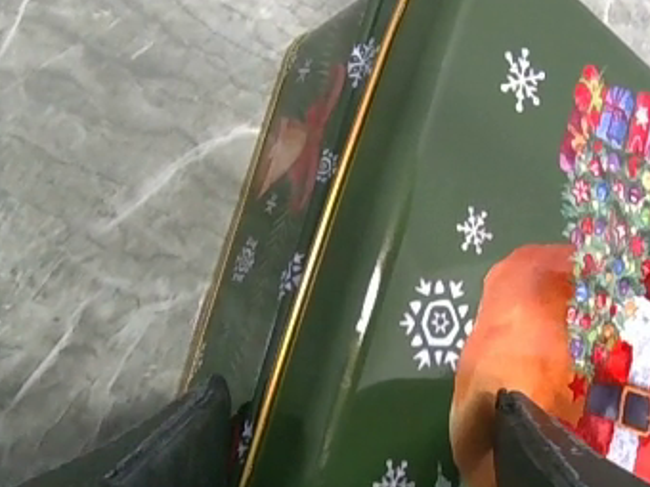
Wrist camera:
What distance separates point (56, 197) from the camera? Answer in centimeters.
Approx. 17.1cm.
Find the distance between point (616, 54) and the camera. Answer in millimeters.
Approx. 168mm.
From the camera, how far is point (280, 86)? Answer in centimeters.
Approx. 19.3cm.
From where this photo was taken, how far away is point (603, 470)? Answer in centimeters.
Approx. 9.5cm.
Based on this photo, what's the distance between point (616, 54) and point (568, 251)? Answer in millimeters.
Approx. 48mm.
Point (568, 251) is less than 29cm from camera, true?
Yes.
